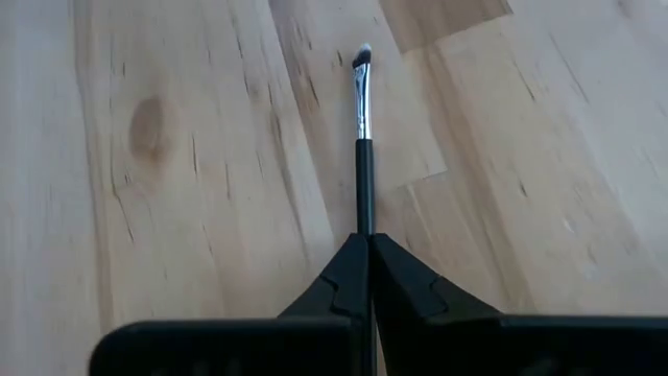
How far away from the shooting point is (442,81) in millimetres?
104

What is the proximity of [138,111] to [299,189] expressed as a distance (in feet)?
0.215

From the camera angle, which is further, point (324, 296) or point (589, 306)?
point (589, 306)

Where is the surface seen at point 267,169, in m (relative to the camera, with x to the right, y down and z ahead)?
(-0.023, -0.006, 0.106)

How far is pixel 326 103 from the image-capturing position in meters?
0.108

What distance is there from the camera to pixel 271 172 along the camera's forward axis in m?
0.106

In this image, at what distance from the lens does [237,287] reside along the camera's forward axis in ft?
0.328

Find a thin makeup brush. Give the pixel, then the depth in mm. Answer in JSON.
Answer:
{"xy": [363, 124], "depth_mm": 104}

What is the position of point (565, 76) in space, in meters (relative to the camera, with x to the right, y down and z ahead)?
(0.067, -0.033, 0.099)

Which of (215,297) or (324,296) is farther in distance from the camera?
(215,297)

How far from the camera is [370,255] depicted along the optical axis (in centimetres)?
9.1

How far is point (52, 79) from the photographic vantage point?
124 millimetres

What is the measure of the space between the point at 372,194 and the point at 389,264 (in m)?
0.024

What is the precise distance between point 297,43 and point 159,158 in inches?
2.38

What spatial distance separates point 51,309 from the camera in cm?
10.7

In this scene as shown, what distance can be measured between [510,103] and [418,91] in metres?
0.028

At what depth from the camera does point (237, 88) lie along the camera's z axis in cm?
11.3

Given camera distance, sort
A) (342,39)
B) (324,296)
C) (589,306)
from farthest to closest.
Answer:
(342,39) > (589,306) > (324,296)
